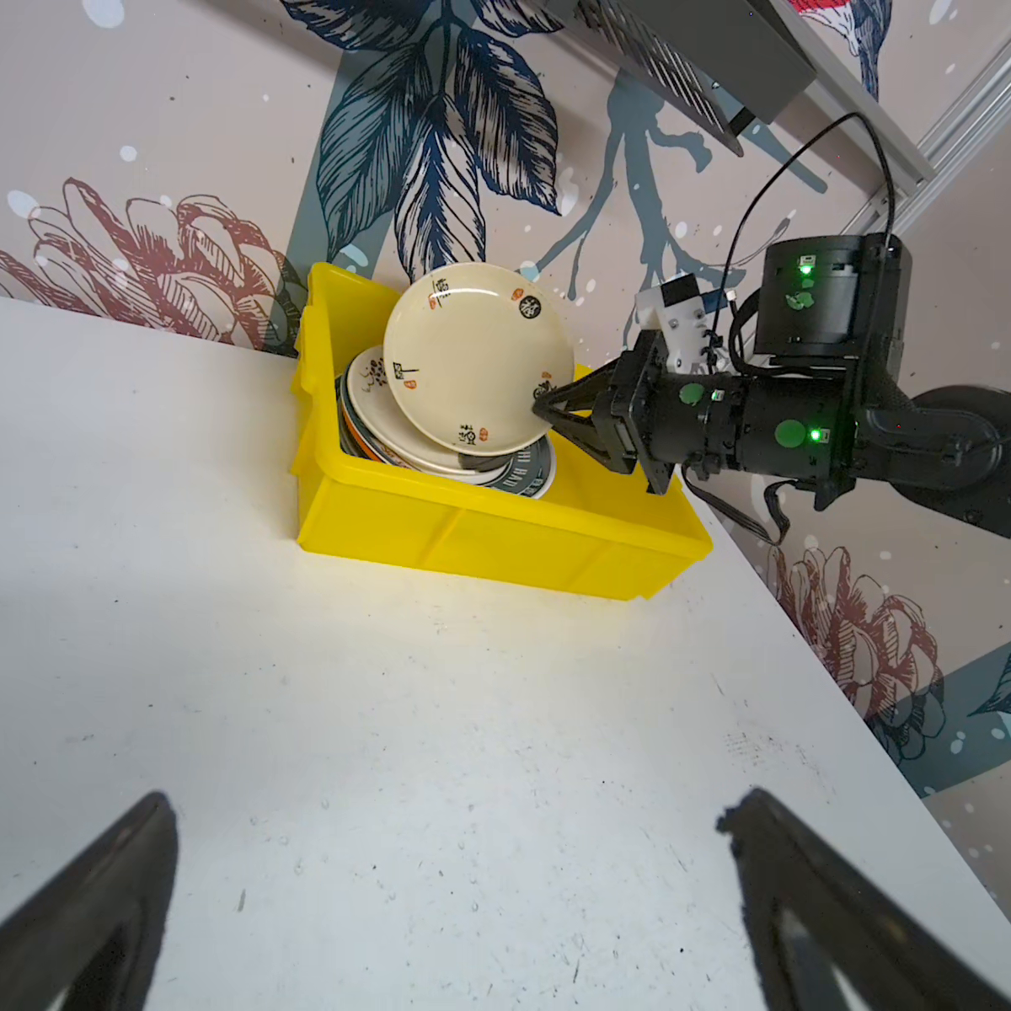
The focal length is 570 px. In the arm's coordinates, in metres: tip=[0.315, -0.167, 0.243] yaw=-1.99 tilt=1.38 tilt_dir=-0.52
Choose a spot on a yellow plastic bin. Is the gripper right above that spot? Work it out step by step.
Yellow plastic bin: pixel (488, 536)
Spot straight below the gripper: below the image
Error right in the image ≈ 0.117 m
Error up in the image ≈ 0.276 m
Image right, in the arm's axes = (cos(yaw), sin(yaw)) = (cos(-1.99), sin(-1.99)) = (-0.407, -0.913)
Image up, in the arm's axes = (-sin(yaw), cos(yaw)) = (0.913, -0.407)
Move = error right × image right + error up × image up = 0.117 × (-0.407, -0.913) + 0.276 × (0.913, -0.407) = (0.204, -0.219) m
New position = tip + move = (0.315, -0.167) + (0.204, -0.219) = (0.519, -0.386) m
Distance to move = √(0.204² + (-0.219)²) = 0.299 m
Lined up (within 0.02 m)? 0.299 ≥ 0.02, so no
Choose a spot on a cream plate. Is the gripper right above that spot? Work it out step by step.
Cream plate: pixel (475, 361)
Spot straight below the gripper: below the image
Error right in the image ≈ 0.071 m
Error up in the image ≈ 0.385 m
Image right, in the arm's axes = (cos(yaw), sin(yaw)) = (cos(-1.99), sin(-1.99)) = (-0.407, -0.913)
Image up, in the arm's axes = (-sin(yaw), cos(yaw)) = (0.913, -0.407)
Move = error right × image right + error up × image up = 0.071 × (-0.407, -0.913) + 0.385 × (0.913, -0.407) = (0.323, -0.222) m
New position = tip + move = (0.315, -0.167) + (0.323, -0.222) = (0.638, -0.389) m
Distance to move = √(0.323² + (-0.222)²) = 0.392 m
Lined up (within 0.02 m)? 0.392 ≥ 0.02, so no
